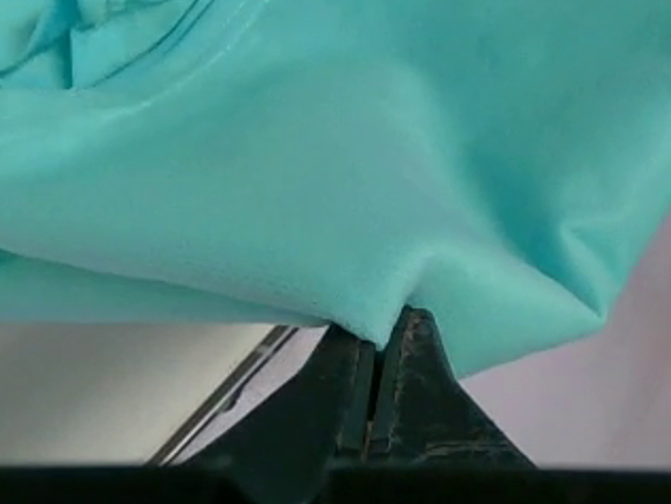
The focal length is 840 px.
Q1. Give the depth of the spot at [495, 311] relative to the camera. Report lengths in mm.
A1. 156 millimeters

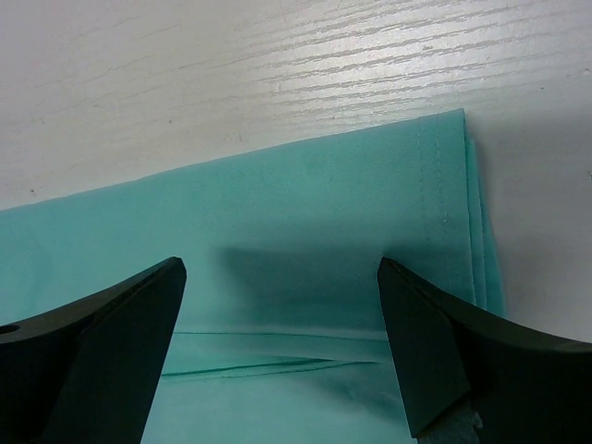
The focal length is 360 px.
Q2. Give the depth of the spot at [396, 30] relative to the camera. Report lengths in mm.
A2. 125 millimeters

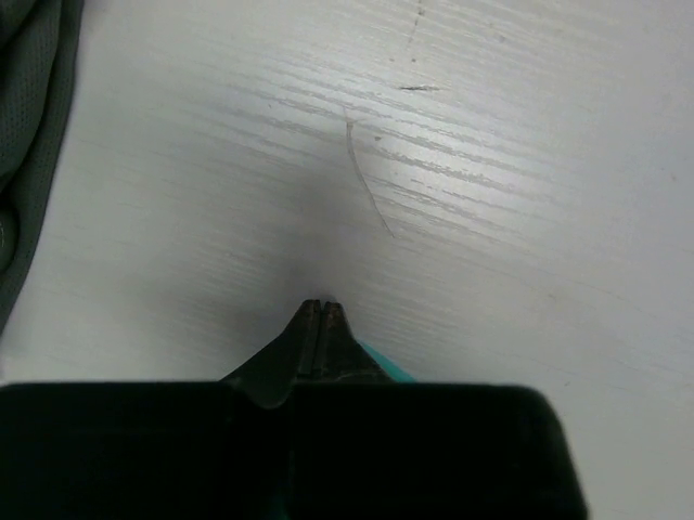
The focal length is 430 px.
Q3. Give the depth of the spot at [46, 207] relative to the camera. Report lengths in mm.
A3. 143 millimeters

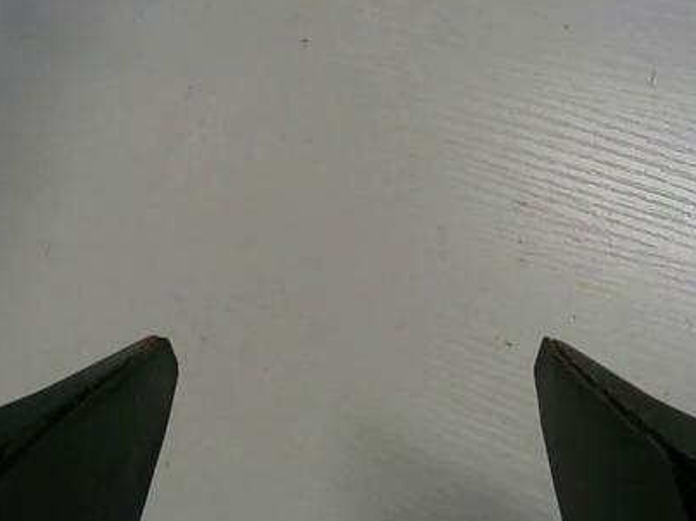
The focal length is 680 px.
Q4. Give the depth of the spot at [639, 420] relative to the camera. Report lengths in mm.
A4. 95 millimeters

